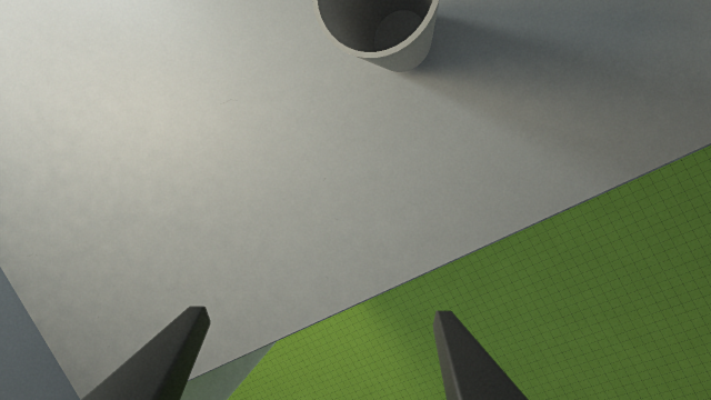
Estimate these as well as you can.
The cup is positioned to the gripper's right.
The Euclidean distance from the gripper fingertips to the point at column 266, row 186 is 26.1 cm.
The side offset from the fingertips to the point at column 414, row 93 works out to 5.7 cm to the right.
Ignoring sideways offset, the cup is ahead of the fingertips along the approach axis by 25.3 cm.
